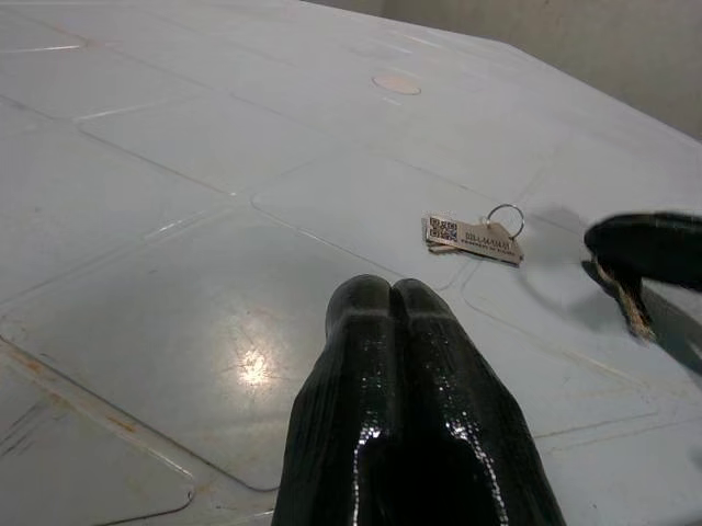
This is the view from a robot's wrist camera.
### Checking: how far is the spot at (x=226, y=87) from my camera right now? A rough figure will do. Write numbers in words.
three hundred twenty-eight millimetres

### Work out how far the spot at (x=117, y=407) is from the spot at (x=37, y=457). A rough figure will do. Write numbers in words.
twenty millimetres

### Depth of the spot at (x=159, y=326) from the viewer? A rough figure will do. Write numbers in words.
one hundred forty-six millimetres

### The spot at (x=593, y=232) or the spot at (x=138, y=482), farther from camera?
the spot at (x=593, y=232)

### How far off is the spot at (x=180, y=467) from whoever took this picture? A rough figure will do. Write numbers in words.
one hundred thirteen millimetres

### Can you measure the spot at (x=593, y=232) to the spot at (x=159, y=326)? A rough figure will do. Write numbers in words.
two hundred seven millimetres

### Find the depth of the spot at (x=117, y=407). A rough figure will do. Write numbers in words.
one hundred twenty-two millimetres

